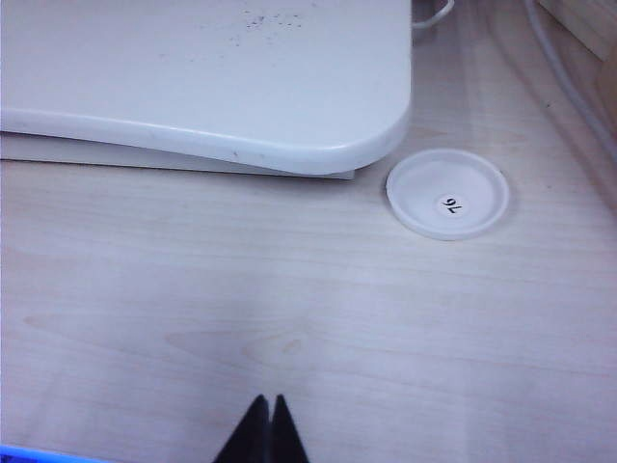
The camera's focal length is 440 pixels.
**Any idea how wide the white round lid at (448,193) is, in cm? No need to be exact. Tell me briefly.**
The real width of the white round lid at (448,193) is roughly 7 cm.

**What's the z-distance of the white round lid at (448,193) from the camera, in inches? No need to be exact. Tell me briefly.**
The white round lid at (448,193) is at a depth of 10 in.

